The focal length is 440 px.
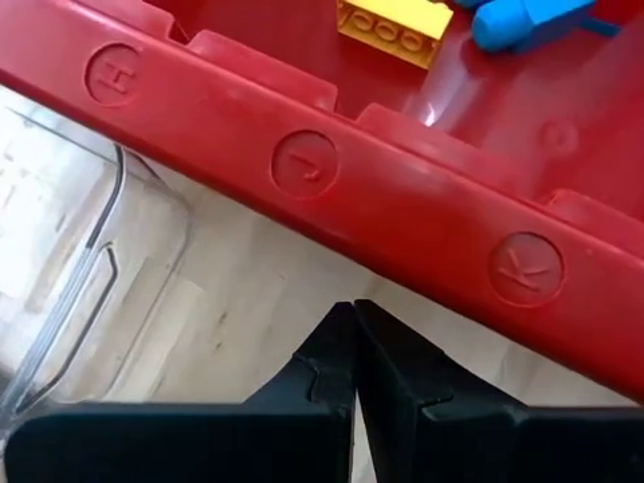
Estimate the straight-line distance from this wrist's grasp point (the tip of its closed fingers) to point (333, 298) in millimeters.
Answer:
150

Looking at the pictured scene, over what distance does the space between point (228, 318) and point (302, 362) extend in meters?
0.200

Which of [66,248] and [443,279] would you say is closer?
[443,279]

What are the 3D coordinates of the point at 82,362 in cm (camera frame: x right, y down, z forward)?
(-14.7, 7.5, 26.3)

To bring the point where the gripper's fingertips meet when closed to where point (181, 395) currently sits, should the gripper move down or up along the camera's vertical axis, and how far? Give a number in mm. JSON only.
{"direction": "down", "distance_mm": 71}

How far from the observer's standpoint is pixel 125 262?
27.1cm

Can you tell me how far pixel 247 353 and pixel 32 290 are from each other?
0.145 m

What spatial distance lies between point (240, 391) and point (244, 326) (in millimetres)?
38

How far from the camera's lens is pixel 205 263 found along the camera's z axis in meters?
0.267

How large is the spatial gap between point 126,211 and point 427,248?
0.247 metres

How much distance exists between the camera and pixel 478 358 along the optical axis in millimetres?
244

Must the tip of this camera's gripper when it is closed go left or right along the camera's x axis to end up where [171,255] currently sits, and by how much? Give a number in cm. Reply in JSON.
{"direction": "left", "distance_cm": 10.3}

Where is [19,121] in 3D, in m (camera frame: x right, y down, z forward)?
(-0.205, -0.081, 0.289)

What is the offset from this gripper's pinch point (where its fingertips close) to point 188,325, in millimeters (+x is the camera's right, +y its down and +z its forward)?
(-90, 31, 153)

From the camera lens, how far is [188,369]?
0.258m

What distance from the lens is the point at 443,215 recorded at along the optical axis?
75 mm

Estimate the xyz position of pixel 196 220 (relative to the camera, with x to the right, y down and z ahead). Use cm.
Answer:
(-7.9, -1.3, 27.2)

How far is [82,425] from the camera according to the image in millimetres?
33

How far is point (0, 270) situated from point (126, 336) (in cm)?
9.6

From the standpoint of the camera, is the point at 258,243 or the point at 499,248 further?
the point at 258,243

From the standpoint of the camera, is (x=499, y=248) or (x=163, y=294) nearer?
(x=499, y=248)

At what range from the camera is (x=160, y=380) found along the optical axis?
0.847ft

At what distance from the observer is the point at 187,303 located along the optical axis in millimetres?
264

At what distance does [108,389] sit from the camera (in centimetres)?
25.9
